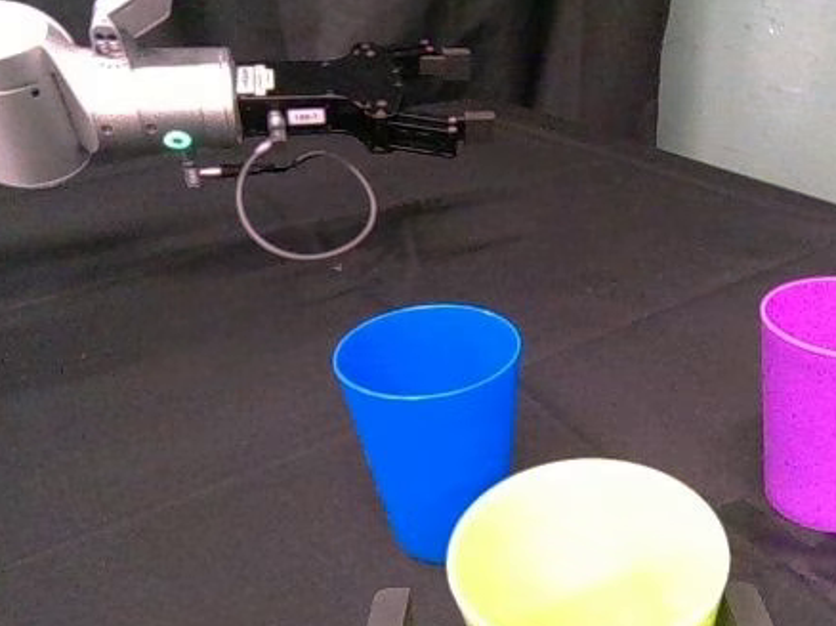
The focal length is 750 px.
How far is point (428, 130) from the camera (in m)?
0.438
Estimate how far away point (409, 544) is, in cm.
28.0
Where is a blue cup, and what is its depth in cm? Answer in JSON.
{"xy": [426, 373], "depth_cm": 29.2}
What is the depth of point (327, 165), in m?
0.723
